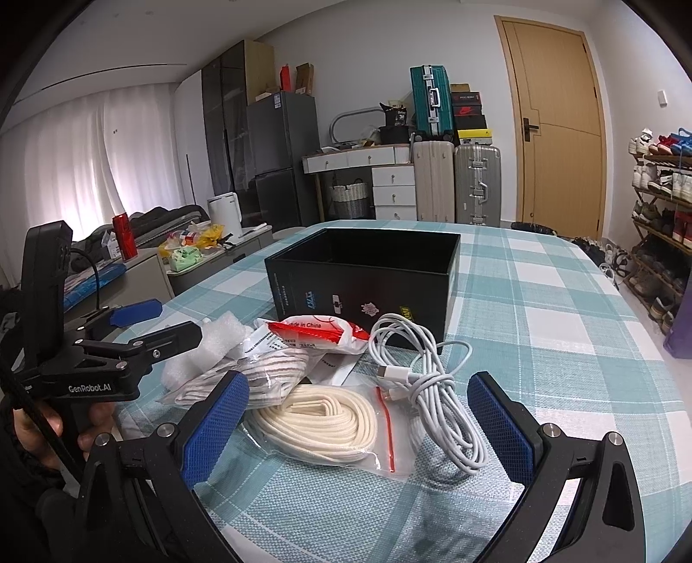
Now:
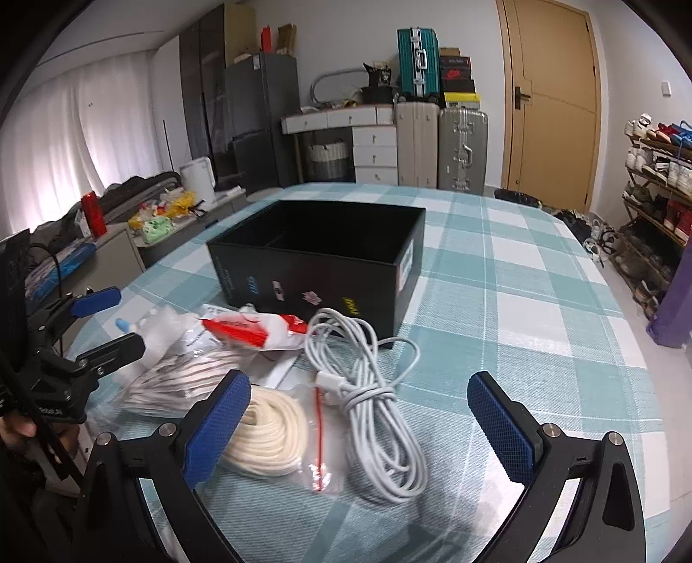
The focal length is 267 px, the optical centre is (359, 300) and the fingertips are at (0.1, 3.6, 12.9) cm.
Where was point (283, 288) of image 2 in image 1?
[342, 302]
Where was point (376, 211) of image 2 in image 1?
[418, 235]
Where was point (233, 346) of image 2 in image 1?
[303, 346]
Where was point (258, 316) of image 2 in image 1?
[330, 318]
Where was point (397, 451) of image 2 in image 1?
[460, 432]
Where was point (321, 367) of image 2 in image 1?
[386, 364]
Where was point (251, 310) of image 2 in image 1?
[318, 315]
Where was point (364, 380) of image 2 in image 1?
[428, 369]
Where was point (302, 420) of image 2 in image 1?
[371, 411]
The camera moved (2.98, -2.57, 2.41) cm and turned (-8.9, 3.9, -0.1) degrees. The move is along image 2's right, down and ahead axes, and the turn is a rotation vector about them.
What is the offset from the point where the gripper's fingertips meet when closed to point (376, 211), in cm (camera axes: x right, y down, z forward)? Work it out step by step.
Match in image 1: (418, 235)
Lens distortion: too large to triangulate
Depth ≈ 25.7 cm
Right of the camera ≈ 1.7 cm
Down from the camera ≈ -8.9 cm
Offset = (right, down, depth) - fingertips = (1.7, -8.9, 25.7) - (0.1, 3.6, 12.9) = (1.6, -12.5, 12.8) cm
Between the fingers? no
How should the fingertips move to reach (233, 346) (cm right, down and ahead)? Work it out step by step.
Match in image 1: (303, 346)
Lens distortion: too large to triangulate
Depth ≈ 15.3 cm
Right of the camera ≈ -7.9 cm
Down from the camera ≈ 2.9 cm
Offset = (right, down, depth) - fingertips = (-7.9, 2.9, 15.3) - (0.1, 3.6, 12.9) = (-8.0, -0.7, 2.4) cm
Between the fingers? no
